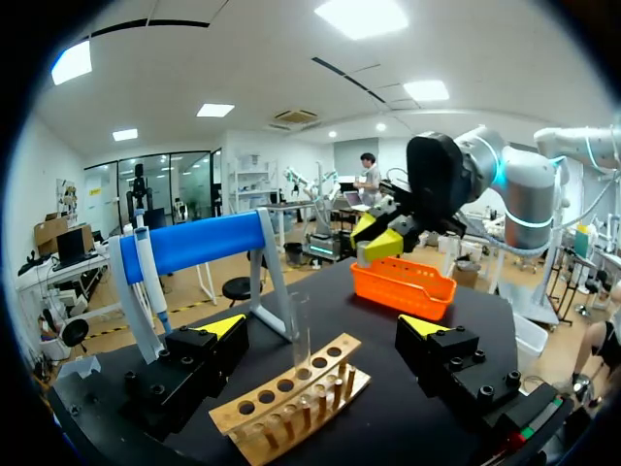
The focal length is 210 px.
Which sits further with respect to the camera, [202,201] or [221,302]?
[202,201]

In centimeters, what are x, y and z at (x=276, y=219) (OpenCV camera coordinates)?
(-95.4, -49.1, 437.9)

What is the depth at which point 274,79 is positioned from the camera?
212.6cm

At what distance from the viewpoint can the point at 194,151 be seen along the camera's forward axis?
4.547 metres

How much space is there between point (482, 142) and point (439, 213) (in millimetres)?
173

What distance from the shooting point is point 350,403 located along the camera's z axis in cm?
25.1

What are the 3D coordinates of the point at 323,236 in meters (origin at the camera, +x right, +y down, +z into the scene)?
(0.050, -0.089, 2.974)

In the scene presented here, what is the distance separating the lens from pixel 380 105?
302.8cm

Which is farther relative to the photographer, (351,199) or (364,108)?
(364,108)

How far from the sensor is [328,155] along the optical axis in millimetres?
6391

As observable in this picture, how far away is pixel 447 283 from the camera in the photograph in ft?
1.681

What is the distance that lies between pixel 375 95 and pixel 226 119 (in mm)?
2991

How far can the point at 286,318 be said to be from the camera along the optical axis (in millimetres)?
399

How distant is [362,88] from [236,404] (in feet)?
11.272

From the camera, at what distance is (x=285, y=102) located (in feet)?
9.783

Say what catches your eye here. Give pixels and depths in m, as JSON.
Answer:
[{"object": "tube", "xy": [302, 336], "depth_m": 0.206}]

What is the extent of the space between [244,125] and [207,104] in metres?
1.612

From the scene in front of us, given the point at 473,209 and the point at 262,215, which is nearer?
the point at 262,215
